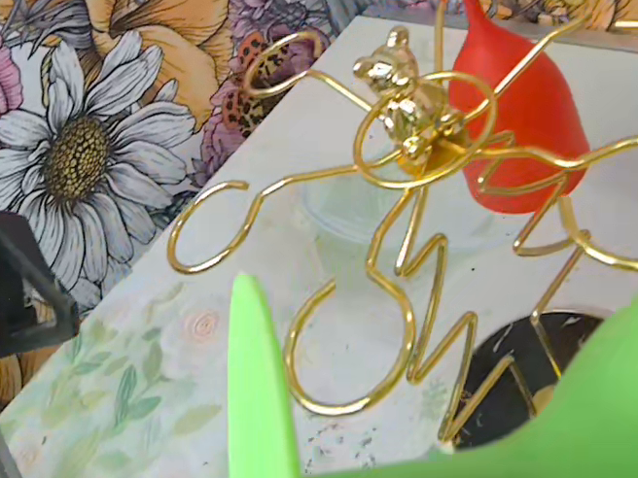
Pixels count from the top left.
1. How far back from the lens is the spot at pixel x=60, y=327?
around 28.9 cm
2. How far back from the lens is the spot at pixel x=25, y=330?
around 31.1 cm
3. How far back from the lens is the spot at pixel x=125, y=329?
around 77.2 cm
